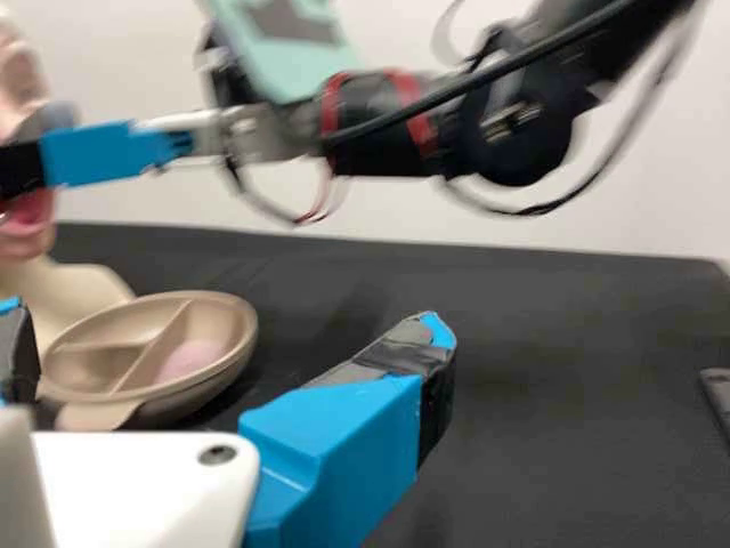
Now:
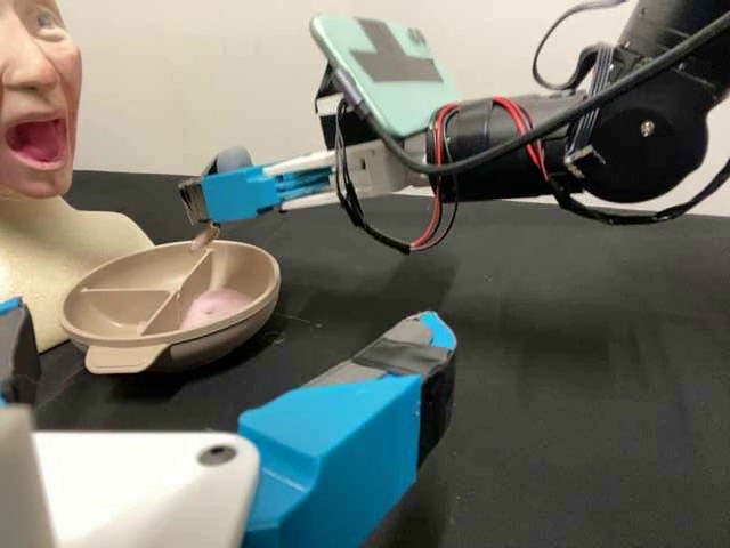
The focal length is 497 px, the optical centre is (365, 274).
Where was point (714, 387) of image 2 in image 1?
[664, 430]
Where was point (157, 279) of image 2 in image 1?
[134, 333]
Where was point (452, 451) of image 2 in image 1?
[416, 500]
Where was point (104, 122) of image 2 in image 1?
hidden
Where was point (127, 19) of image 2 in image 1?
[111, 80]
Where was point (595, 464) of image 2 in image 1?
[551, 508]
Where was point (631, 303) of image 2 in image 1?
[588, 347]
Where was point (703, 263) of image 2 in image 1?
[657, 307]
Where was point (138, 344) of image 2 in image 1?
[113, 401]
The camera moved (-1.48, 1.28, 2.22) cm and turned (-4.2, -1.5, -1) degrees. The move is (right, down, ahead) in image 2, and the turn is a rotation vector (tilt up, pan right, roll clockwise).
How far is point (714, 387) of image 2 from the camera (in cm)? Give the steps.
In image 1: (664, 430)
Lens distortion: small
Without the rotation = (664, 430) rotated by (4.2, 1.5, 1) degrees = (673, 398)
Parallax in x = 673 - 714 = -41 px
Pixels from centre = 673 - 365 = 308 px
Depth = (focal length · move right - pixels from centre · move ahead) / parallax = (497 · (-1.48) - 308 · 2.22) / (-41) = (-735.56 - 683.76) / (-41) = -1419.32 / (-41) = 34.6 cm
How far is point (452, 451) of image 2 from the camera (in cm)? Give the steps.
In image 1: (416, 500)
Lens distortion: small
Without the rotation = (416, 500) rotated by (4.2, 1.5, 1) degrees = (424, 459)
Parallax in x = 424 - 452 = -28 px
Pixels from centre = 424 - 365 = 59 px
Depth = (focal length · move right - pixels from centre · move ahead) / parallax = (497 · (-1.48) - 59 · 2.22) / (-28) = (-735.56 - 130.98) / (-28) = -866.54 / (-28) = 30.9 cm
